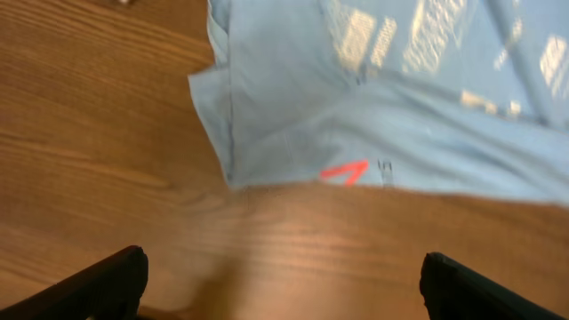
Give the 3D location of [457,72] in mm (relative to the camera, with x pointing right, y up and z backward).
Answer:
(175, 90, -292)

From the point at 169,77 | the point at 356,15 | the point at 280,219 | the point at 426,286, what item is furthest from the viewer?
the point at 280,219

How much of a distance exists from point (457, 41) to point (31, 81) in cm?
44.9

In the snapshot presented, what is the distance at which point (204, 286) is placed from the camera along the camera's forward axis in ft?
1.221

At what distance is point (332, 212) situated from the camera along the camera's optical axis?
33.9cm

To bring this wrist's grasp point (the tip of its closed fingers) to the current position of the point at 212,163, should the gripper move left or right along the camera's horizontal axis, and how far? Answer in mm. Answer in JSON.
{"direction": "left", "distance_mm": 82}

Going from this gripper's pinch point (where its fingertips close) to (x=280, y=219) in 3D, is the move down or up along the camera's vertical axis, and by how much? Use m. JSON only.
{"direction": "down", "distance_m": 0.035}

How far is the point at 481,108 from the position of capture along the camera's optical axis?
30.1cm

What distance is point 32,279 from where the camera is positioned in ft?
1.242

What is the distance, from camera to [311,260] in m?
0.357

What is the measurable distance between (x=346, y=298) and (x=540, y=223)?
0.801ft

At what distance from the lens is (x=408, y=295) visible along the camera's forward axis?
1.198ft

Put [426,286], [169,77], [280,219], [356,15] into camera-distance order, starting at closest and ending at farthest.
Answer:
1. [426,286]
2. [356,15]
3. [169,77]
4. [280,219]

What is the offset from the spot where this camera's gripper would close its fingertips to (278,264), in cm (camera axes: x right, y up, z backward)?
(-0.8, -9.5, -26.5)

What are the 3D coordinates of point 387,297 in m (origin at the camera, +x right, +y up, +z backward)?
(0.130, -0.174, -0.367)

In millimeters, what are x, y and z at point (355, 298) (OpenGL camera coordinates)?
(89, -176, -369)

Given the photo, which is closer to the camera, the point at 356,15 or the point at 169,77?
the point at 356,15

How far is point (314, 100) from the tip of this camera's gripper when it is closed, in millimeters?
233

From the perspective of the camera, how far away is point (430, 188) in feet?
1.065

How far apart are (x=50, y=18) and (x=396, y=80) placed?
36.1 cm

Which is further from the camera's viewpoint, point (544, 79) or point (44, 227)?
point (44, 227)

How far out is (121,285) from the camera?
81 millimetres

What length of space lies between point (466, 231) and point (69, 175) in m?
0.473

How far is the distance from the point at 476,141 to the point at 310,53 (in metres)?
0.202

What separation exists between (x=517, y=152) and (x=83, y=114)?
0.480 m

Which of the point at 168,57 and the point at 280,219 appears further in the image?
the point at 280,219

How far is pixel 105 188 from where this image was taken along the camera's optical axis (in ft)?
1.117
